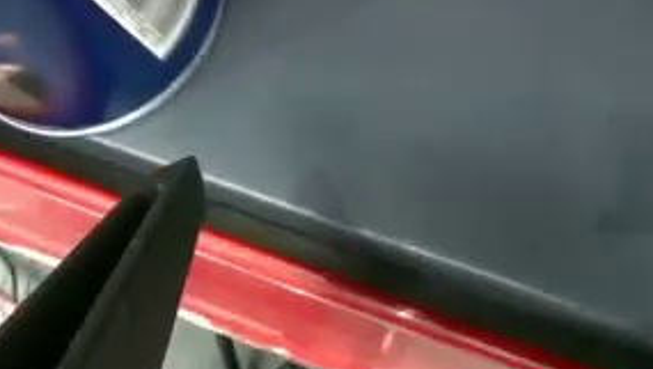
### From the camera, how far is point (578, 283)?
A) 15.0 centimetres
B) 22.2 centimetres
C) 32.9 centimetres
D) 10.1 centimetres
A

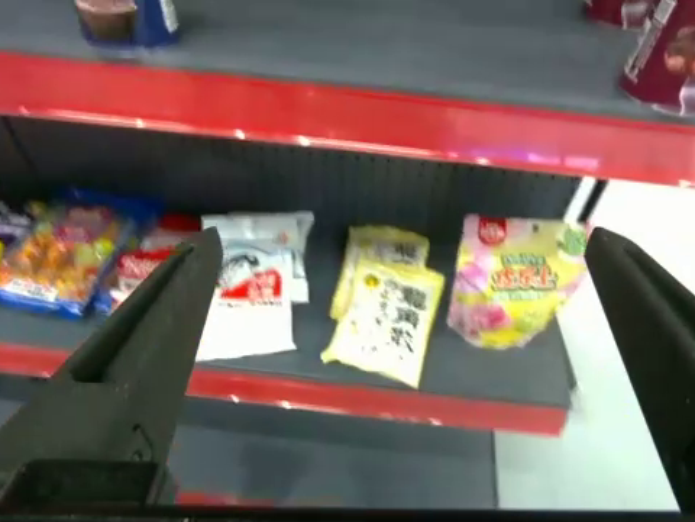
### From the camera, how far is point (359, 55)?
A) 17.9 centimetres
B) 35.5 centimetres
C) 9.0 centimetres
B

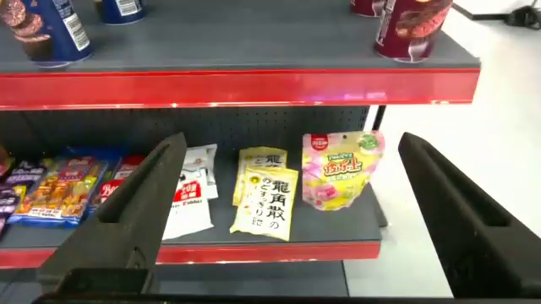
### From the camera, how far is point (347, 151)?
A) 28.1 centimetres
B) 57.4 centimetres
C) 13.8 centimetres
B

